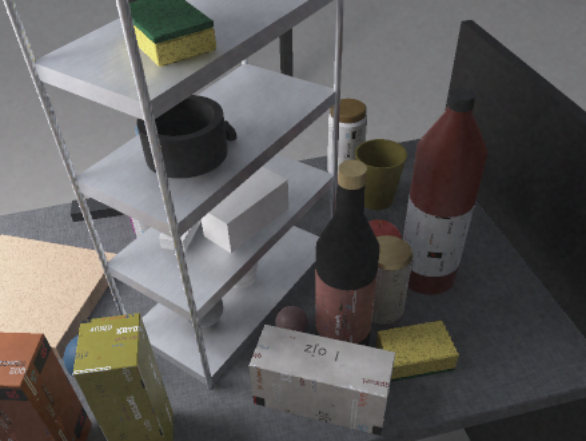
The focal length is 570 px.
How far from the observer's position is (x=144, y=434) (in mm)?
627

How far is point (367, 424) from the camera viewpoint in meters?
0.689

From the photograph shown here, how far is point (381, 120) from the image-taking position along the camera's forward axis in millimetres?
2393

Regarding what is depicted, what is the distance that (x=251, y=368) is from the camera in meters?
0.678

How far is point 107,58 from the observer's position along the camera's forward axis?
1.766ft

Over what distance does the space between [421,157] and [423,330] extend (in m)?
0.233

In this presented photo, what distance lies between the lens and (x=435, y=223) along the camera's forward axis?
2.554 ft

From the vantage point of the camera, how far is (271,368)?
67.2 centimetres

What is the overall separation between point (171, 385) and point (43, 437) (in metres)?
0.187

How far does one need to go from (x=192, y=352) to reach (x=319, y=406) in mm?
197

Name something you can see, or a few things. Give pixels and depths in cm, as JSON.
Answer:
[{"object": "bottle", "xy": [347, 263], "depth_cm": 65.6}, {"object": "box", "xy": [27, 400], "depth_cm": 55.7}, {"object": "can", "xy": [391, 279], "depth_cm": 76.2}]

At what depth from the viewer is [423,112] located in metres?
2.429

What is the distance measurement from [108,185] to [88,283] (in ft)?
0.999

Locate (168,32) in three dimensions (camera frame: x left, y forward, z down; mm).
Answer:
(109, 507, -165)

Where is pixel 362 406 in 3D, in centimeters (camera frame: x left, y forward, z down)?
(-8.2, 66.6, 22.0)
